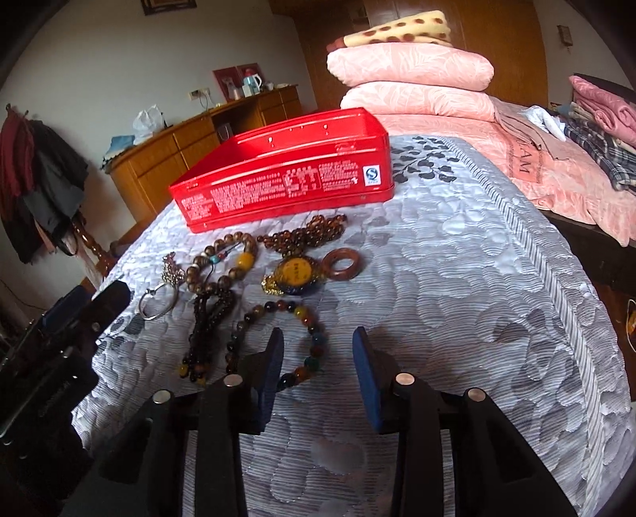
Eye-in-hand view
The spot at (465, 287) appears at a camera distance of 13.9 cm.
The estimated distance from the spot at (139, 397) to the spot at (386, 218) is 25.3 cm.
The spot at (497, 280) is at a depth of 13.5 cm.
